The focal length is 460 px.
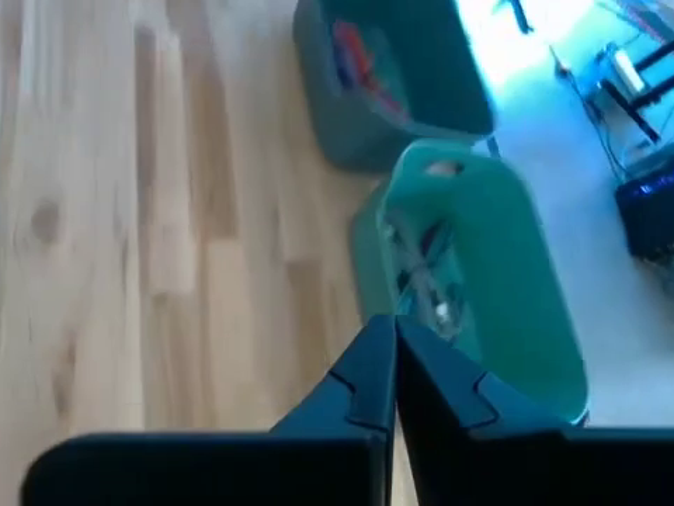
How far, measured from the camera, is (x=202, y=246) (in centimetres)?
40.8

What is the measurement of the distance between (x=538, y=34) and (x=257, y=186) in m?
3.16

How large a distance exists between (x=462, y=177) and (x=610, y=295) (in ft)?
7.34

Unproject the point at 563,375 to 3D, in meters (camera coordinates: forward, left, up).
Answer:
(0.443, -0.227, -0.123)

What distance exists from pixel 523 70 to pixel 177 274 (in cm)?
282.4

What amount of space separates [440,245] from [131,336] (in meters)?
0.34

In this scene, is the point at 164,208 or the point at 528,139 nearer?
the point at 164,208

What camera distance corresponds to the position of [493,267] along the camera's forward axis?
0.52 metres

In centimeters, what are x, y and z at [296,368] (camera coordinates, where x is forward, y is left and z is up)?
(41.2, 3.6, -10.5)

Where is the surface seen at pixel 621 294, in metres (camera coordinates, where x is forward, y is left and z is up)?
(2.356, -1.525, -0.222)

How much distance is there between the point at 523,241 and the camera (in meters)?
0.49

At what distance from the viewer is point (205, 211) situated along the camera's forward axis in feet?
1.38

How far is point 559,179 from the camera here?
2442 mm

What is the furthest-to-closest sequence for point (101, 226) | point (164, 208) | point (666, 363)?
point (666, 363) → point (164, 208) → point (101, 226)

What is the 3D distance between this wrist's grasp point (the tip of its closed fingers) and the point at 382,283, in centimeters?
30.7

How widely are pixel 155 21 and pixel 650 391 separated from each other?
8.639 ft

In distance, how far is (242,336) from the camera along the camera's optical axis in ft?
1.30

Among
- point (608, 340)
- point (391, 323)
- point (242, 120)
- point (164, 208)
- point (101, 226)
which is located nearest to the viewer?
point (391, 323)

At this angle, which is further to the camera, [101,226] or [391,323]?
[101,226]

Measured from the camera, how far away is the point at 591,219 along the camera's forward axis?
8.072 ft

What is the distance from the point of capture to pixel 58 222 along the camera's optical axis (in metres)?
0.36

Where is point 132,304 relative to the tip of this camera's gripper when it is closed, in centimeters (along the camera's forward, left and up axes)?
(25.4, 17.6, -2.2)

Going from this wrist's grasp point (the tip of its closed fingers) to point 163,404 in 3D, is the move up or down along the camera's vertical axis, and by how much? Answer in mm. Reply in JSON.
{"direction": "down", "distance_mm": 96}

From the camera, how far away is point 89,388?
330 millimetres

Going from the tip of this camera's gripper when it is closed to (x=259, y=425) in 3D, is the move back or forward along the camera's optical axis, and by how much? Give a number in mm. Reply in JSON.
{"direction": "forward", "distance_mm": 270}

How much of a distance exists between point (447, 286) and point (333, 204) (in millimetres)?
165

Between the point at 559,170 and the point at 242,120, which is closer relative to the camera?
the point at 242,120
